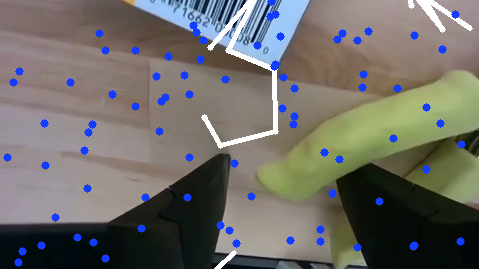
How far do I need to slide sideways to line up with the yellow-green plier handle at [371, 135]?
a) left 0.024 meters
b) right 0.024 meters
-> b)
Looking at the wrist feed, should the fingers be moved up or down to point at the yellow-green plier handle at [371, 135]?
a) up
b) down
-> a)
